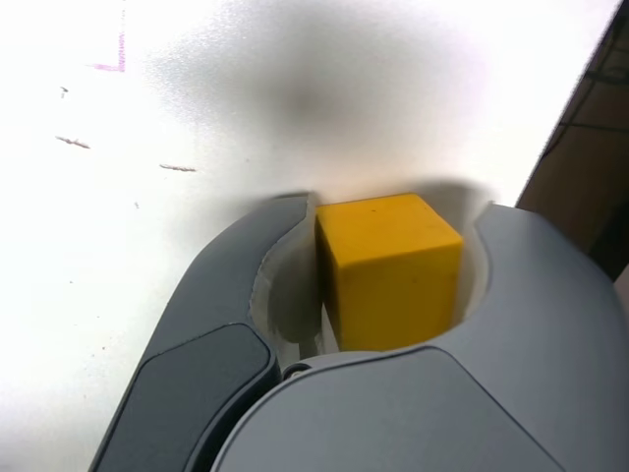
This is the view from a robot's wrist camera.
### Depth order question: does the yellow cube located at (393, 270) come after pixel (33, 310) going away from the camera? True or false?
false

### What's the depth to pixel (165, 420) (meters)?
0.061 m

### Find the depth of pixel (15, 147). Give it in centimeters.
11.3 cm

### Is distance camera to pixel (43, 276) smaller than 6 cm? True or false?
false

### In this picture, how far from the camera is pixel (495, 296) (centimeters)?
7.1 cm

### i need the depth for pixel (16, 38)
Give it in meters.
0.100 m

